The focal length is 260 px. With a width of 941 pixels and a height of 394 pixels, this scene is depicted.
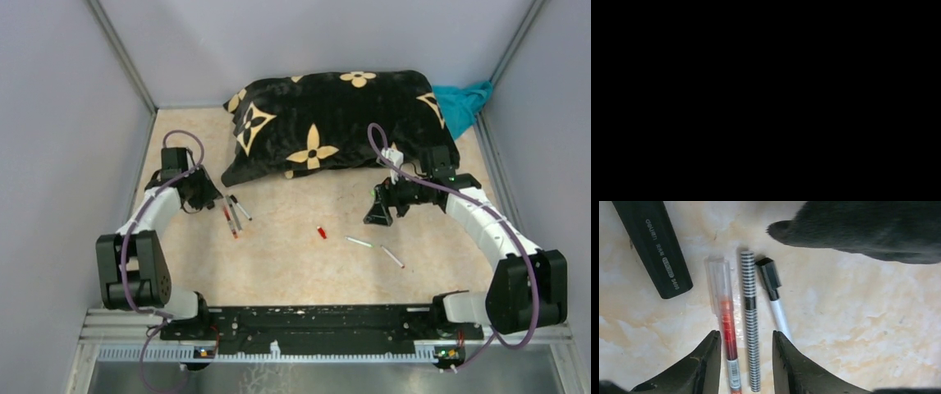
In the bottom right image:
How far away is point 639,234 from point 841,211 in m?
0.12

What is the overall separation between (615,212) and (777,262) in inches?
4.76

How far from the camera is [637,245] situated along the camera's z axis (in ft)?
0.51

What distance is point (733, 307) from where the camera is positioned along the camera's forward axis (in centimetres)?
21.0

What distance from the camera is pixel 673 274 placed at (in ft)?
0.56

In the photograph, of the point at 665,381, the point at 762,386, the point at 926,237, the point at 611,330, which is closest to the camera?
the point at 665,381

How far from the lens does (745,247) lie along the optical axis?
0.20m

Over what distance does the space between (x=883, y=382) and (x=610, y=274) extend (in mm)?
325

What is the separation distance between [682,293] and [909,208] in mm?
140

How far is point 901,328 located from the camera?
31.7 centimetres

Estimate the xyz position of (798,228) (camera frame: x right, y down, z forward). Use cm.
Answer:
(1.4, -3.6, 13.8)

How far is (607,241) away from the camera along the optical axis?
157mm

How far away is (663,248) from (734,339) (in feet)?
0.32

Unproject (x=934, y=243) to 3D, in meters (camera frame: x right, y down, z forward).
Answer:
(0.078, -0.026, 0.131)

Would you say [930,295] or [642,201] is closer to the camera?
[642,201]

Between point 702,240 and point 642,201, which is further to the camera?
point 702,240

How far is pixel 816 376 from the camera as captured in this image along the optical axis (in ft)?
0.28

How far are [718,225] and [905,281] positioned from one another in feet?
0.70

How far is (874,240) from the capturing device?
13.5 centimetres

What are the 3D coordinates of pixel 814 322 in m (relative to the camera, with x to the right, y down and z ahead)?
(0.042, 0.024, 0.254)

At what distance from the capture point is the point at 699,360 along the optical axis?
0.10 meters

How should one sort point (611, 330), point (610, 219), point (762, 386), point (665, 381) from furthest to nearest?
point (762, 386)
point (611, 330)
point (610, 219)
point (665, 381)

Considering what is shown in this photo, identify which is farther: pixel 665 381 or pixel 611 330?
pixel 611 330
